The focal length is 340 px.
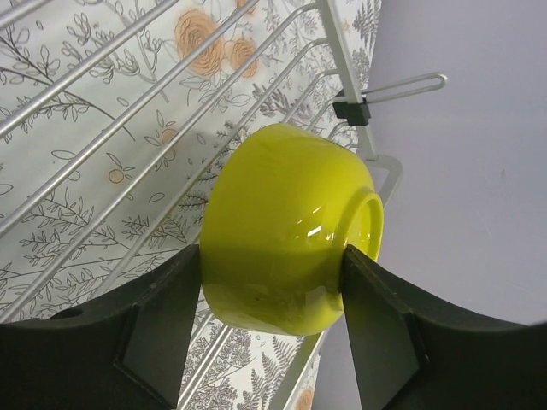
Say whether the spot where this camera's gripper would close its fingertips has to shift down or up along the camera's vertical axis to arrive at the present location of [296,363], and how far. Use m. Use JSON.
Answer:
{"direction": "down", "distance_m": 0.075}

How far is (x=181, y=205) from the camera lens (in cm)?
22.7

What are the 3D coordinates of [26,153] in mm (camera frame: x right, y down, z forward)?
(-116, -26, 155)

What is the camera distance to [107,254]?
0.633ft

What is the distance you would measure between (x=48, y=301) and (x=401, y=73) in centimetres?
43.1

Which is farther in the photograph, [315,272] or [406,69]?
[406,69]

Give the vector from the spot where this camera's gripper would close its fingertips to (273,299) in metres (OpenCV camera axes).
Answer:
(0.001, 0.016, -0.017)

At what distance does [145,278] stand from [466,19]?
0.447 meters

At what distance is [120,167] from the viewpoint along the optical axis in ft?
0.625

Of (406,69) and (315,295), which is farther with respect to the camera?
(406,69)

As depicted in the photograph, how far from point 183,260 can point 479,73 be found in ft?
1.299

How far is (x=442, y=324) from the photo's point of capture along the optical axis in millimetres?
63

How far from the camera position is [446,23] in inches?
15.39

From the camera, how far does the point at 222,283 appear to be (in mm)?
136

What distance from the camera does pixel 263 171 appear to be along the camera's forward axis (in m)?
0.138

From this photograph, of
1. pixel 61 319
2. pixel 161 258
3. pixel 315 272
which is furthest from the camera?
pixel 161 258

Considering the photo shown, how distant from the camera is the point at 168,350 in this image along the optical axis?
0.102 metres

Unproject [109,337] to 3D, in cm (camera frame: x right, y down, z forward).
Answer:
(-3.2, 2.5, 6.5)

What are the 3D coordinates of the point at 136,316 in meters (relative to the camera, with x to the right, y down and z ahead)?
(-0.032, 0.025, 0.077)

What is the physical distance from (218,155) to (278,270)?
12.6 cm

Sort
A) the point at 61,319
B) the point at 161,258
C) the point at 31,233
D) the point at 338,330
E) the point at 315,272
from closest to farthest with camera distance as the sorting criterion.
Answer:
the point at 61,319 → the point at 315,272 → the point at 31,233 → the point at 161,258 → the point at 338,330

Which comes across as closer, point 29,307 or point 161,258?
point 29,307

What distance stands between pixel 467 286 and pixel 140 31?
385 mm

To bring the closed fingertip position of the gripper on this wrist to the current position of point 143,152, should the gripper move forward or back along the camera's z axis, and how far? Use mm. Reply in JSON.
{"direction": "forward", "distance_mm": 50}

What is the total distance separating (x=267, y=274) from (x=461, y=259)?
0.320 metres

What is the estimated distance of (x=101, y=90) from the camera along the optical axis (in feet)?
0.576

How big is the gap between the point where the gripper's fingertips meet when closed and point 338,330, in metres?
0.346
